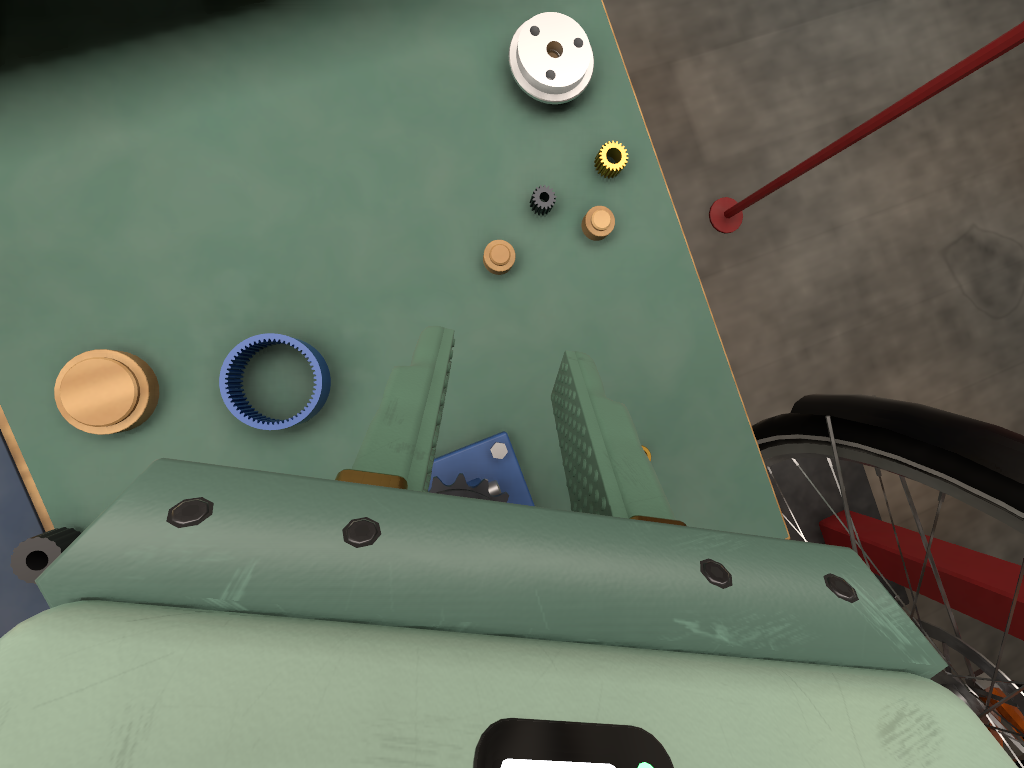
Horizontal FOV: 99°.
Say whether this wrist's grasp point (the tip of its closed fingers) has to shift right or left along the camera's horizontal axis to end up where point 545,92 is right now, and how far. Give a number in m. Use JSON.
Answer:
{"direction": "right", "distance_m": 0.023}

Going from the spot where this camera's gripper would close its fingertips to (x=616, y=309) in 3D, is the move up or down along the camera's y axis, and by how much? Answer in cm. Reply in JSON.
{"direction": "up", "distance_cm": 4.3}

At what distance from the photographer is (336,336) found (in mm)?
271

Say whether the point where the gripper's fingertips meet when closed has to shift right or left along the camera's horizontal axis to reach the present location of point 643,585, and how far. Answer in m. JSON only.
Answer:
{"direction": "right", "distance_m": 0.020}

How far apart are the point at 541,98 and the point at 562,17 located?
1.90 inches

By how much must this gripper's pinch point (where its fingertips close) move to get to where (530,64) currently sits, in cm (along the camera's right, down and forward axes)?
(1.4, -18.8, 11.4)

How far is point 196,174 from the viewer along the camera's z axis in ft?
0.853

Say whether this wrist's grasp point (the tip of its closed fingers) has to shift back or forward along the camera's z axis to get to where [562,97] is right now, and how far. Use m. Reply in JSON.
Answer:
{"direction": "forward", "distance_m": 0.124}

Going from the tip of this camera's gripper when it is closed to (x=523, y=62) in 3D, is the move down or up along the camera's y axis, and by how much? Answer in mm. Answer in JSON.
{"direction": "up", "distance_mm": 189}

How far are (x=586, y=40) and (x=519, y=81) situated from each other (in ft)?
0.158

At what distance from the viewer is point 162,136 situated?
0.258 m

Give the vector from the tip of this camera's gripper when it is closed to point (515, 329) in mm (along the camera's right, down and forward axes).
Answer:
(5, -29, 133)

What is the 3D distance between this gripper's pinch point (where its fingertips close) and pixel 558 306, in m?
0.147

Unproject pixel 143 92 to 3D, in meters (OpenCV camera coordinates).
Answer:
(-0.216, -0.171, 0.256)

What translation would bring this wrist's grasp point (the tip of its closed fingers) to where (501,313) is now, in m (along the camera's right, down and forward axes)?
(-0.004, -0.039, 0.131)

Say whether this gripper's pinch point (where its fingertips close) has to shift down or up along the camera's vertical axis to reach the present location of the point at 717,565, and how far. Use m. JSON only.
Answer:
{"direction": "down", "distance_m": 0.034}

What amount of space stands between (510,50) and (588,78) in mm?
52

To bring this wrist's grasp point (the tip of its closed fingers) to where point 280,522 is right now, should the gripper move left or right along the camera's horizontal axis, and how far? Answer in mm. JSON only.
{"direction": "left", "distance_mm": 27}

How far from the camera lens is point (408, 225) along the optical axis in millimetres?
276

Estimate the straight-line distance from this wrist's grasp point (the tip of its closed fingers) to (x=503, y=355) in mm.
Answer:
132
